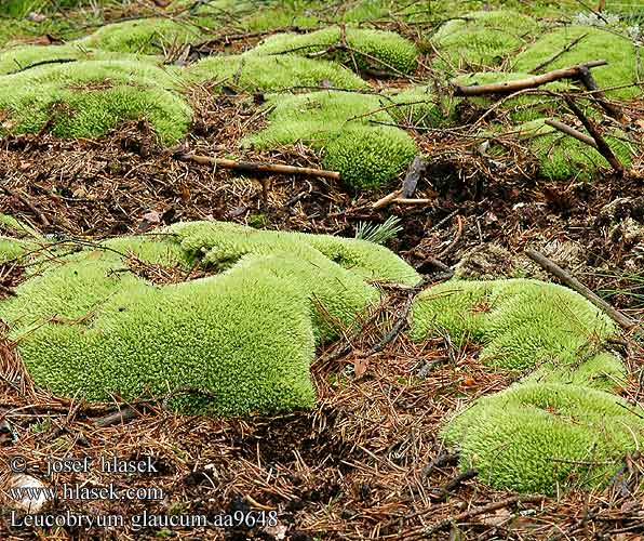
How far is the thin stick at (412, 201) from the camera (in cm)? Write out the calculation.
Edge pixels: (392, 200), (431, 201)
Real size ~ 21.4 cm
Size in pixels = sqrt((431 - 392)**2 + (201 - 200)**2) = 39 px
Focal length ~ 930 px
Distance = focal length * real size / size in pixels = 930 * 21.4 / 39 = 510.3 cm
